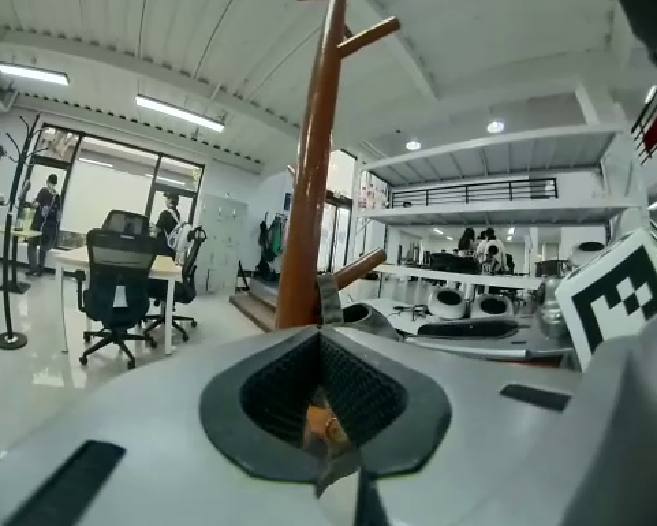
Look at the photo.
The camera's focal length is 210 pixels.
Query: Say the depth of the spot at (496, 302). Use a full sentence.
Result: In this image, the depth of the spot at (496, 302) is roughly 119.0 centimetres.
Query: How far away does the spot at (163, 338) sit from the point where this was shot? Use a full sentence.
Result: From where the picture was taken, the spot at (163, 338) is about 160.7 centimetres away.
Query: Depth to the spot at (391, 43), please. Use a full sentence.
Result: The depth of the spot at (391, 43) is 97.9 centimetres.
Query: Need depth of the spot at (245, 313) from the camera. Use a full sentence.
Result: The z-distance from the camera to the spot at (245, 313) is 295.4 centimetres.
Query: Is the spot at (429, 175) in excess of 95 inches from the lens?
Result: No.
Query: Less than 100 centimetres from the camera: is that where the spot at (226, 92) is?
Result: No.
